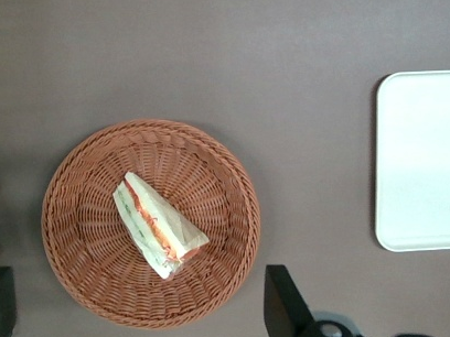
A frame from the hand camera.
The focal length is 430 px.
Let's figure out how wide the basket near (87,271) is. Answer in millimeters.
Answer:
293 millimeters.
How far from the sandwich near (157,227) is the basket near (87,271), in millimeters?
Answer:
159 millimeters.
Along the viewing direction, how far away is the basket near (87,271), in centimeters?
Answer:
61.1 centimeters.
